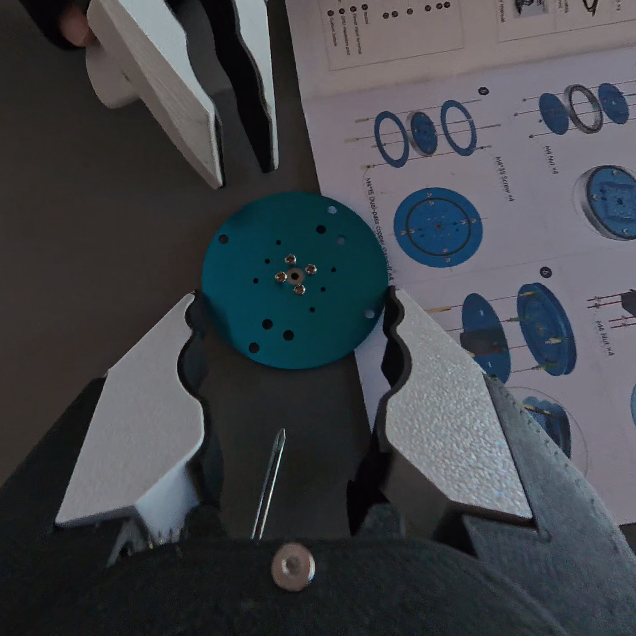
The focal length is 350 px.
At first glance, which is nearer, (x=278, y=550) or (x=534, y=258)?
(x=278, y=550)

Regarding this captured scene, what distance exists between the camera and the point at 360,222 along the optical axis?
0.527ft

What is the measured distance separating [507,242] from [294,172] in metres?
0.10

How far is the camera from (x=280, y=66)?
18.5cm

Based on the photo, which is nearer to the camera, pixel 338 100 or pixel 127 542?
pixel 127 542

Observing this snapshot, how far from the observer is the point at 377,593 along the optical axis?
4.8cm

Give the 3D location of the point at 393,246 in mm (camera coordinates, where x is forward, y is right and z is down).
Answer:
(163, 34, -32)

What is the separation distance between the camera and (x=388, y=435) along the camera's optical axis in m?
0.07

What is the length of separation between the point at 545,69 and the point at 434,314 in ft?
0.47

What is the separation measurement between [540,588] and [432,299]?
0.12 meters

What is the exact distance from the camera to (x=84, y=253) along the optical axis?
15.8cm

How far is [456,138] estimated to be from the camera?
17.6cm

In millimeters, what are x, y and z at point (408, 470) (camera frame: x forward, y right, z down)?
(68, 17, 29)

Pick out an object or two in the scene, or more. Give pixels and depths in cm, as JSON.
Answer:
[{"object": "yellow-handled screwdriver", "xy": [270, 487], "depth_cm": 13.6}]

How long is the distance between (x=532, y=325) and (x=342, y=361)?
0.08 meters

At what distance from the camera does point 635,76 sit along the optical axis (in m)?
0.19

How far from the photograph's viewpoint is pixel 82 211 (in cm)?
16.3

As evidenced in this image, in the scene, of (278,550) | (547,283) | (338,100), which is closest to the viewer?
(278,550)
